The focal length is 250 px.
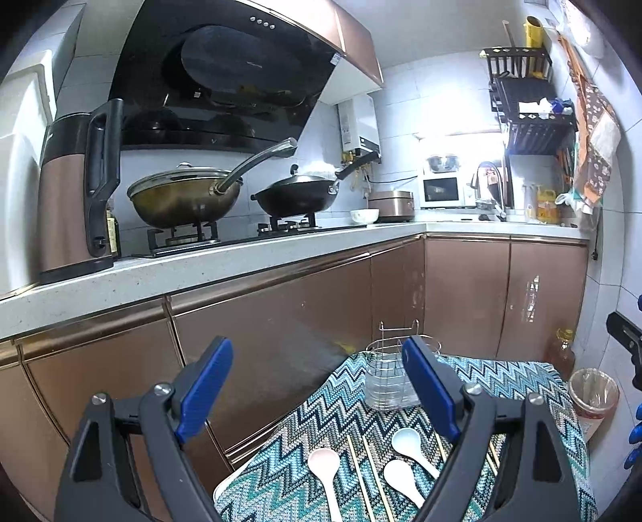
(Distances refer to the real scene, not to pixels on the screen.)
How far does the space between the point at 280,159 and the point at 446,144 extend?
1.207m

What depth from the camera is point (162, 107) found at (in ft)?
1.845

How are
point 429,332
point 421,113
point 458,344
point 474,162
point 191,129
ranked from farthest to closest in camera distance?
point 421,113 → point 474,162 → point 429,332 → point 458,344 → point 191,129

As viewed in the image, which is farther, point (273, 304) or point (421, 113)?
point (421, 113)

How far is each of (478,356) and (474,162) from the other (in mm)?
1256

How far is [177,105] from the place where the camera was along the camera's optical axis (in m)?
0.596

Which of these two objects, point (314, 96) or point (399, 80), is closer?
point (314, 96)

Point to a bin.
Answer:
(594, 398)

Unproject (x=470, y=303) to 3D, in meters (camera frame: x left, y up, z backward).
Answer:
(-0.763, -0.165, -1.052)

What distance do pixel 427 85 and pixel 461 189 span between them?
2.885ft

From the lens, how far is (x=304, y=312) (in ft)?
1.675

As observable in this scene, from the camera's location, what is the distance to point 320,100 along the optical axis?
4.363 feet

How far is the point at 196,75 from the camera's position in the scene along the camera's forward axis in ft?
1.499

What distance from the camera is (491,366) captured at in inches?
18.84

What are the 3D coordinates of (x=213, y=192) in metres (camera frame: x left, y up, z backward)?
(0.238, 0.179, -0.507)

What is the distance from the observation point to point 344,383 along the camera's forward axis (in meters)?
0.531

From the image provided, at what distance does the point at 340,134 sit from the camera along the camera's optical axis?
1.487m

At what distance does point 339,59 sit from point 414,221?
120.9 centimetres
